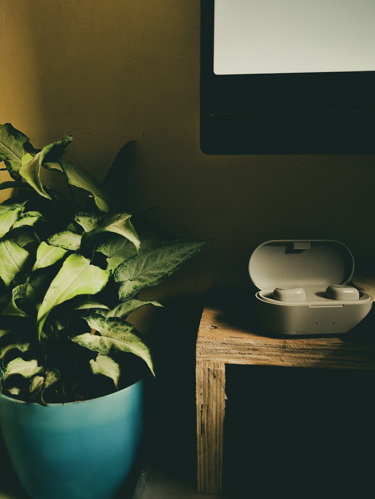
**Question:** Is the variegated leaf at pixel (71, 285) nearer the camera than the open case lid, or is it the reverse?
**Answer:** the variegated leaf

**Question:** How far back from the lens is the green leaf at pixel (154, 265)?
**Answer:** 27.5 centimetres

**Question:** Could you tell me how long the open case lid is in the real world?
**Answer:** 7.1 centimetres

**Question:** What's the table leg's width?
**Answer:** 1.6 centimetres

